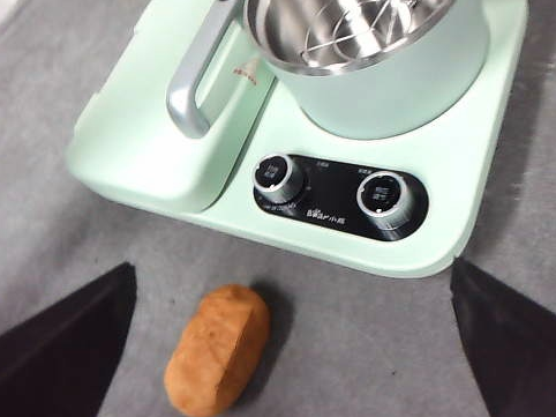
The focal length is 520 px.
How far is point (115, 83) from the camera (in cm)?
49.1
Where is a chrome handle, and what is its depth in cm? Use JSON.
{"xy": [187, 117], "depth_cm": 38.9}
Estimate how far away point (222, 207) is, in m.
0.402
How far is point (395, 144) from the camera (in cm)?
36.6
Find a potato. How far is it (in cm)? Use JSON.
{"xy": [216, 357], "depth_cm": 35.1}
